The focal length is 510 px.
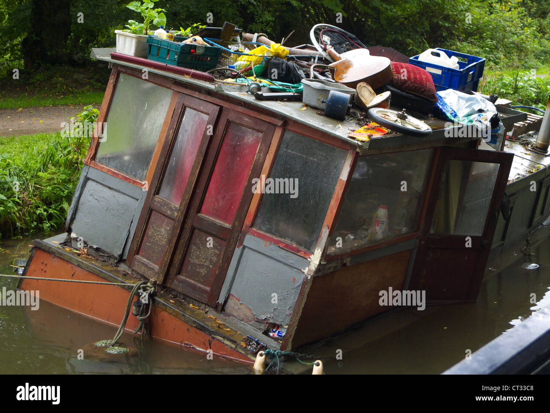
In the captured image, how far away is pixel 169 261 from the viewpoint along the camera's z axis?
17.6 feet

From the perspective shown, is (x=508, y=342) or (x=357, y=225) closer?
(x=508, y=342)

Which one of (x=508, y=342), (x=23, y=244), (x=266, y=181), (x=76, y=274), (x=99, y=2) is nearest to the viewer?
(x=508, y=342)

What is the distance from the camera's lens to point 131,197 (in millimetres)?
5730

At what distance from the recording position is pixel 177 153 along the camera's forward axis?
217 inches

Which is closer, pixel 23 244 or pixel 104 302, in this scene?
pixel 104 302

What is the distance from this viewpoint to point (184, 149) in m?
5.45

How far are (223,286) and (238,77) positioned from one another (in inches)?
89.5

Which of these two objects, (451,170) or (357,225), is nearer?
(357,225)

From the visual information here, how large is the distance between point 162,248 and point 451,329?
3565 mm

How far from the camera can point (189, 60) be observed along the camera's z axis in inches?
213

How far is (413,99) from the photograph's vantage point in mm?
5438

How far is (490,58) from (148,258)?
18981mm

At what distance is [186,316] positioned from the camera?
505cm

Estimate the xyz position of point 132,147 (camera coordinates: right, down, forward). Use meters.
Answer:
(-1.62, -0.67, 5.85)

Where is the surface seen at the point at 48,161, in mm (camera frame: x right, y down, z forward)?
(-3936, -785, 8930)

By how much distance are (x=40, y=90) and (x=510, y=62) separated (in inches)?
705

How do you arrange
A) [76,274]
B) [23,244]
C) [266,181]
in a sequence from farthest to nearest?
[23,244] → [76,274] → [266,181]

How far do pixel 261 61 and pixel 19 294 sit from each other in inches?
161

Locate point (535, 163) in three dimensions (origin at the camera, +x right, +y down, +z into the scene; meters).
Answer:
(4.38, -0.72, 8.66)

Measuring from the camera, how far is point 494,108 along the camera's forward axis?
563 cm

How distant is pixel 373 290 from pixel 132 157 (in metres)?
3.06

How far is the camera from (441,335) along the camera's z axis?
6.07 meters
